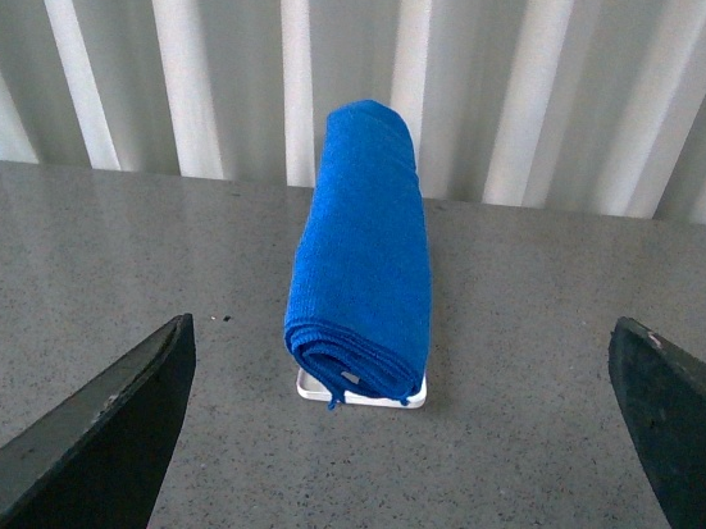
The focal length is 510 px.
how far is the towel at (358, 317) in front of gripper along the direction its pointing
[cm] A rough figure will do.
=> around 17 centimetres
